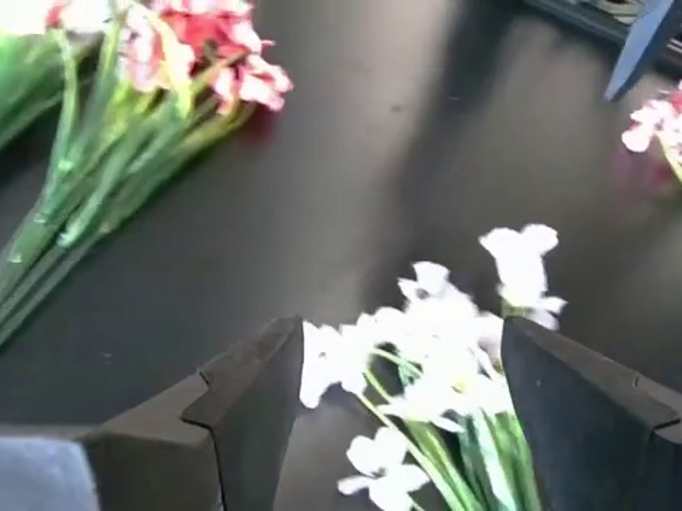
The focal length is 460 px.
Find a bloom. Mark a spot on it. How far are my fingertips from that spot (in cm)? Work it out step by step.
Where the fingertips would meet: pixel (409, 339), depth ≈ 11.0 cm
Bloom: pixel (390, 480), depth ≈ 21.8 cm
Forward = object depth − fingertip depth = 21.8 − 11.0 = 10.8 cm
Right of the fingertips ≈ 0.1 cm
Down from the fingertips ≈ 8.6 cm
Straight-line distance = √(forward² + right² + down²) = √(10.8² + 0.1² + 8.6²) = 13.8 cm
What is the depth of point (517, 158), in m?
0.351
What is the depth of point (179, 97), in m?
0.258
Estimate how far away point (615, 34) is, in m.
0.466
